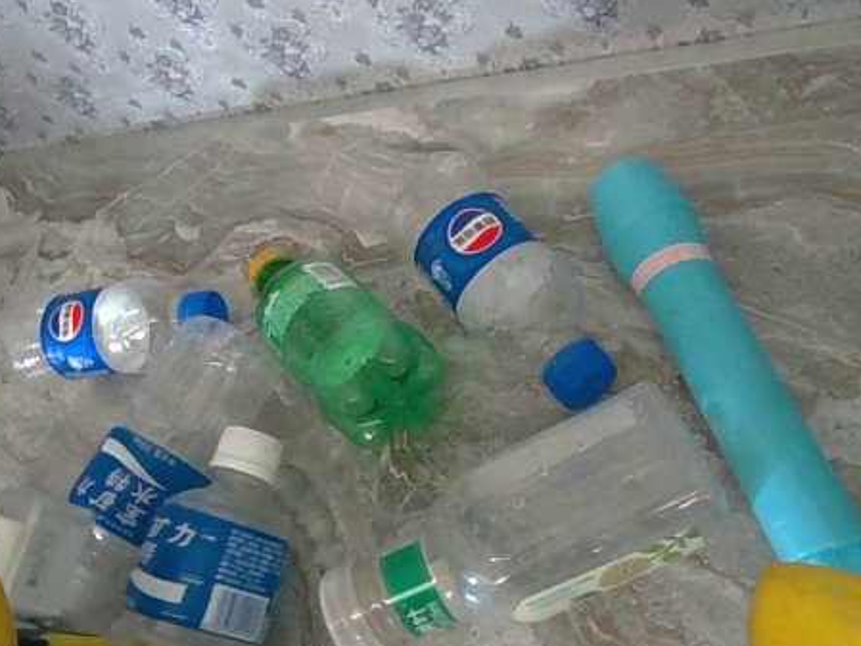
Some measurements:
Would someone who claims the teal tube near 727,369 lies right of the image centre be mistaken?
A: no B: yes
A

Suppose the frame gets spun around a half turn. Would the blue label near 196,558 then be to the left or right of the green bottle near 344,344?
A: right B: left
A

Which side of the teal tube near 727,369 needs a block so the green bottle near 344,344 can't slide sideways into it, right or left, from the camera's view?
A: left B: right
A

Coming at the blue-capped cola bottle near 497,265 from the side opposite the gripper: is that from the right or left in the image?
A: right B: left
A

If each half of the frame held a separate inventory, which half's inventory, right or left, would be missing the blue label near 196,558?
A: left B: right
B

